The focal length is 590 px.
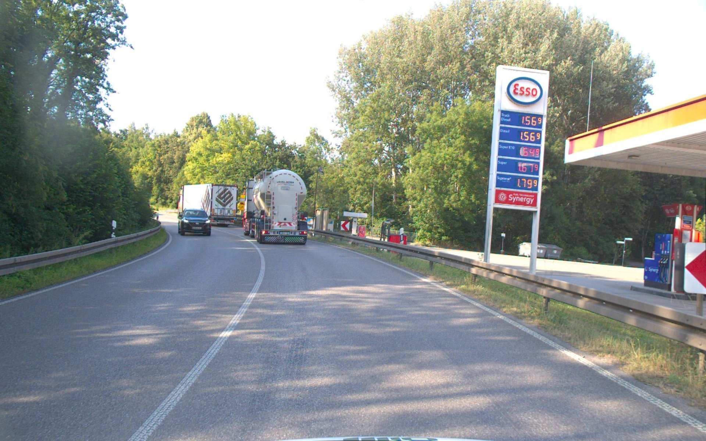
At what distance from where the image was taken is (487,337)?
7.76 meters

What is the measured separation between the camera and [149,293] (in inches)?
462

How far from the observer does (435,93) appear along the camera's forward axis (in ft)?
237

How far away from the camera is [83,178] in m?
20.4

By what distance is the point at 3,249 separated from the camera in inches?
569

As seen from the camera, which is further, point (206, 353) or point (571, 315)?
point (571, 315)

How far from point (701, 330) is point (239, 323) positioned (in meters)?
10.6

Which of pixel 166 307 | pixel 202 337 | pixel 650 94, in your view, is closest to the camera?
pixel 202 337

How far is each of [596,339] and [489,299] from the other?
362cm

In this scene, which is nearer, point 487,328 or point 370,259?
point 487,328

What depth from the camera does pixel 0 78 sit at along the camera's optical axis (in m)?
14.0

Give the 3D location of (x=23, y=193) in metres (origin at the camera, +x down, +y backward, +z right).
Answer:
(-0.60, -15.71, -8.88)

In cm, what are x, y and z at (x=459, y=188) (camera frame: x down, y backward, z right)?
(-278, -6059, 1028)

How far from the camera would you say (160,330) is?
7928 millimetres

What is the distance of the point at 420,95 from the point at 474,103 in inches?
291

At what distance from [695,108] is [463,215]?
45050 millimetres

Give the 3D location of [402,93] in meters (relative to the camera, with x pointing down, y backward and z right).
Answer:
(-14.04, -70.97, 5.16)

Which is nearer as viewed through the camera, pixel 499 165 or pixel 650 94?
pixel 499 165

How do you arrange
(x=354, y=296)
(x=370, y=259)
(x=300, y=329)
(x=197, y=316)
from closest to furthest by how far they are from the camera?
1. (x=300, y=329)
2. (x=197, y=316)
3. (x=354, y=296)
4. (x=370, y=259)

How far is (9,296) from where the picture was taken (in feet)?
35.6

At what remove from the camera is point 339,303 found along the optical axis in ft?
35.1

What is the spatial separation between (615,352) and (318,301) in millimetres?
5458

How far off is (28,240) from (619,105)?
256 feet
